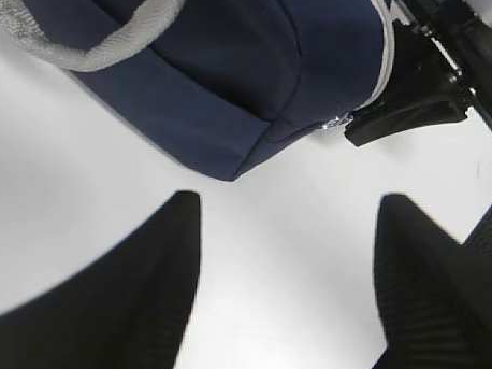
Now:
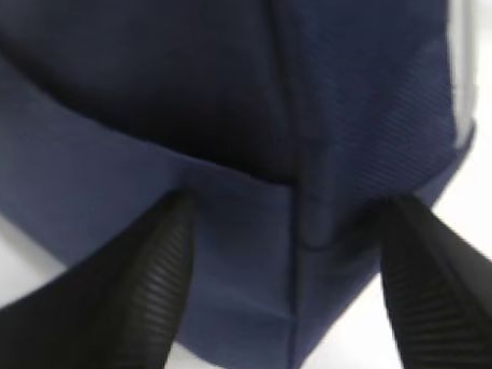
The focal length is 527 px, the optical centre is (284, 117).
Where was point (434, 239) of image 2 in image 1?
on the gripper
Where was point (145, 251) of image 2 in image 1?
on the gripper
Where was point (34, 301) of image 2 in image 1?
on the gripper
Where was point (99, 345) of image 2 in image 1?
on the gripper
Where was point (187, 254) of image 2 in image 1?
on the gripper
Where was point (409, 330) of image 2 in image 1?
on the gripper
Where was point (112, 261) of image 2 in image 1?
on the gripper
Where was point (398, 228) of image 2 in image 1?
on the gripper
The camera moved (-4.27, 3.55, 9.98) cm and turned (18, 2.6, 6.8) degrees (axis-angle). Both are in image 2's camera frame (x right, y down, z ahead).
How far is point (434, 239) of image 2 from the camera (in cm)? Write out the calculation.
Match in image 1: it moves with the camera, so can't triangulate
Depth ≈ 9.6 cm
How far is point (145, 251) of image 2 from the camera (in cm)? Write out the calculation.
Match in image 1: it moves with the camera, so can't triangulate
Depth ≈ 8.7 cm
